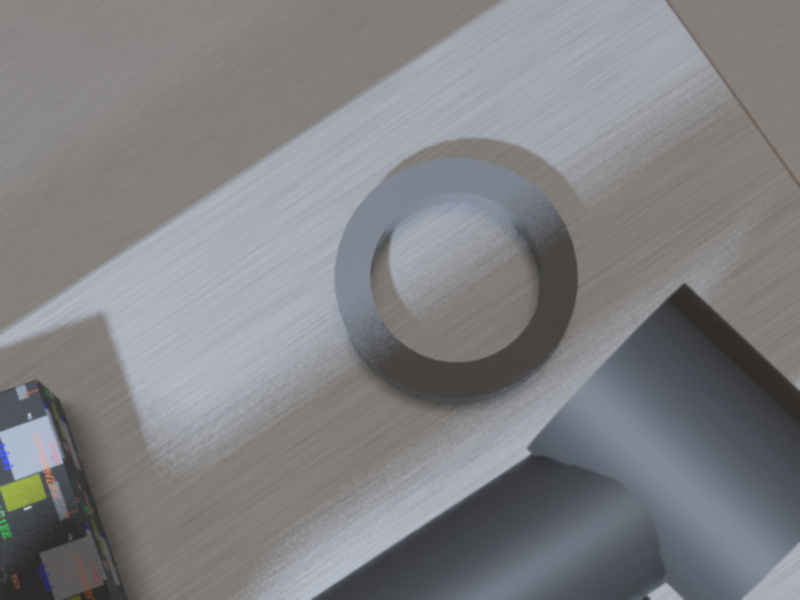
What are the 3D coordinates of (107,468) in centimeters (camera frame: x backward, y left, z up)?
(-114.3, 13.0, -7.5)

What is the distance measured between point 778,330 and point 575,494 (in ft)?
1.646

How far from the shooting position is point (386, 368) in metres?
1.126

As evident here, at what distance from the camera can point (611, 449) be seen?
663 millimetres

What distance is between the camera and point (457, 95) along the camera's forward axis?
1169 mm

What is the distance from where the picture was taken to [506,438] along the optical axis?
3.758 feet

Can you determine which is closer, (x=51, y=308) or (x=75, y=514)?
(x=75, y=514)

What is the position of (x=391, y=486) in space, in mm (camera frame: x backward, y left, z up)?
(-1142, 4, -83)

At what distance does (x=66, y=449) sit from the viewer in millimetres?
1095

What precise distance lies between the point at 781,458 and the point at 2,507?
0.487 metres

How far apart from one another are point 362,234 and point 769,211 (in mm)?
186

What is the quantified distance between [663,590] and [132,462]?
0.243 meters

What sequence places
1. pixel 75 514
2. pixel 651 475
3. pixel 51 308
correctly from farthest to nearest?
pixel 51 308 > pixel 75 514 > pixel 651 475

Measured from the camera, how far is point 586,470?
670 mm

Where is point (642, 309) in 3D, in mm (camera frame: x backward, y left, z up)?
(-1154, -109, -4)

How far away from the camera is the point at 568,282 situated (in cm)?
113.2

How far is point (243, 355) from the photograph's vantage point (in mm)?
1151

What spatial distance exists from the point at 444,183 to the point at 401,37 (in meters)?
0.839

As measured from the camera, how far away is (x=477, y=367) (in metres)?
1.126

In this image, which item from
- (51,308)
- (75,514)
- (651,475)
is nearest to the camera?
(651,475)

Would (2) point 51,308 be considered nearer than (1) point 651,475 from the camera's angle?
No

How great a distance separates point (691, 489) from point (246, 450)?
507mm
